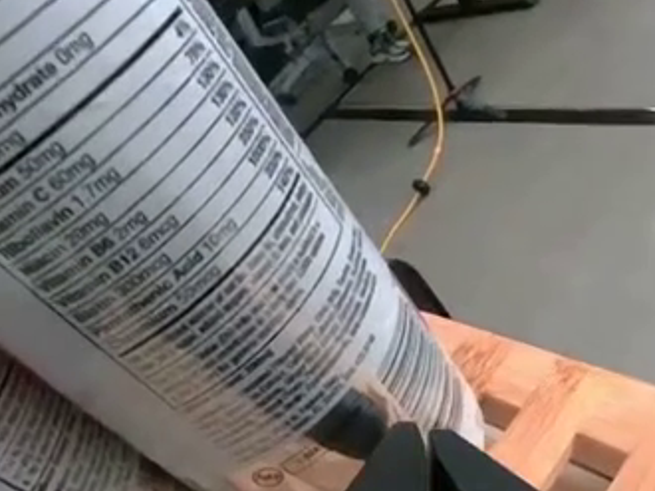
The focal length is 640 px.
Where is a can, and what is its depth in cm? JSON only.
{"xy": [32, 132], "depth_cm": 6.9}
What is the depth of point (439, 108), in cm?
248.9
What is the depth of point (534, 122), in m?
2.130
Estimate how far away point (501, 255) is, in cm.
178.4
